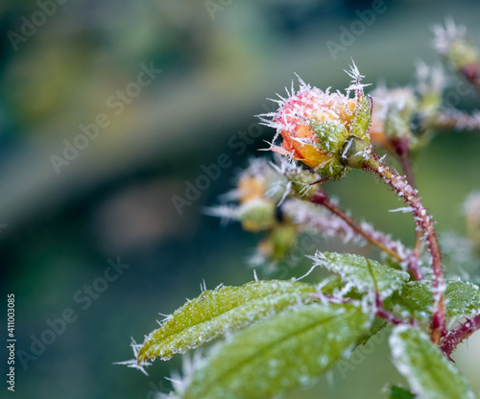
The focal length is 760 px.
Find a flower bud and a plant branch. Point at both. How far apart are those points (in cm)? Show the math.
Flower bud: pixel (321, 125), depth ≈ 14.2 cm
Plant branch: pixel (421, 227), depth ≈ 14.2 cm
Difference across the image ≈ 2.7 cm
Depth difference = 14.2 − 14.2 = 0.0 cm
Total distance = √(difference across the image² + depth difference²) = √(2.7² + 0.0²) = 2.7 cm
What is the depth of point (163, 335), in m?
0.134
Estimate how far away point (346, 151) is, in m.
0.142
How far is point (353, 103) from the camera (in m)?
0.146
